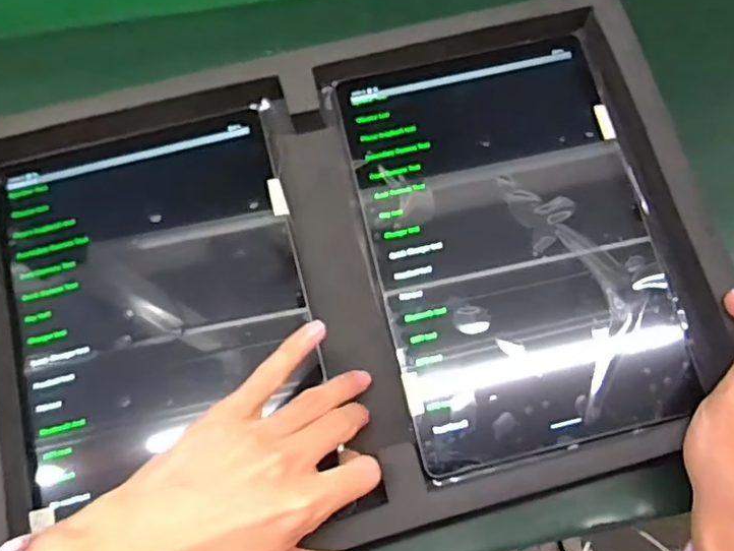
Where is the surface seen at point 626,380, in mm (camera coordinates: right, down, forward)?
(149, 60, 349)

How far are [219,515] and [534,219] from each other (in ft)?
0.791

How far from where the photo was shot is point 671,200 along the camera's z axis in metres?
0.368

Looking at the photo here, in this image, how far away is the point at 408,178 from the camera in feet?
1.298

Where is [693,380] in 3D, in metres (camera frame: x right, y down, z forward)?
(0.187, 0.060, 0.344)

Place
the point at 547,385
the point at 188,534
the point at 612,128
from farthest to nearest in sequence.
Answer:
the point at 612,128 → the point at 547,385 → the point at 188,534

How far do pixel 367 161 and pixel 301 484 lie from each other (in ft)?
0.669

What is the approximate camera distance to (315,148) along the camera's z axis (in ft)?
1.342

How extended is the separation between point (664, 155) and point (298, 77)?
0.753 ft

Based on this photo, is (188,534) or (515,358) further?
(515,358)

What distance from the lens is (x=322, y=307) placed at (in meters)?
0.378

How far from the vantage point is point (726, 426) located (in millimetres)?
296

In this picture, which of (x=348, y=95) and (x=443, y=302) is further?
(x=348, y=95)

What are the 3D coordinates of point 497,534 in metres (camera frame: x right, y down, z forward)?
(0.074, 0.147, 0.345)

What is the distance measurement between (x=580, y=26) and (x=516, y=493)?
0.300 m

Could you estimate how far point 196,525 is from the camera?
0.264m

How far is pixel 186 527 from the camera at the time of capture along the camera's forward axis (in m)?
0.263

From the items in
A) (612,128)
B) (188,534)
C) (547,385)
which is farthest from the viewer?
(612,128)

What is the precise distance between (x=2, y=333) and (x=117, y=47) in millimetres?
221

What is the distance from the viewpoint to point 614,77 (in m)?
0.400

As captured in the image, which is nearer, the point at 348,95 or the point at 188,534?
the point at 188,534

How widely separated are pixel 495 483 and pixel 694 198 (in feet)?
0.670

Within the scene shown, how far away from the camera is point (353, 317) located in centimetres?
37.5
